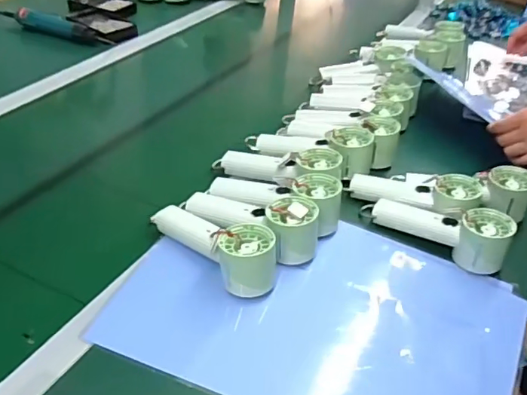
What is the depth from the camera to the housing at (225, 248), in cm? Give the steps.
Edges: (150, 221), (276, 248)
Real span across the view ≈ 15.5 cm
Span in the image = √((276 − 150)² + (248 − 221)²) = 129 px
Focal length ≈ 500 px
Depth = focal length × real span ÷ span in the image = 500 × 15.5 ÷ 129 = 60.1 cm
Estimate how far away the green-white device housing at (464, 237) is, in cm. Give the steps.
Edges: (373, 205), (504, 260)
Real span across the view ≈ 19.1 cm
Span in the image = √((504 − 373)² + (260 − 205)²) = 142 px
Depth = focal length × real span ÷ span in the image = 500 × 19.1 ÷ 142 = 67.3 cm
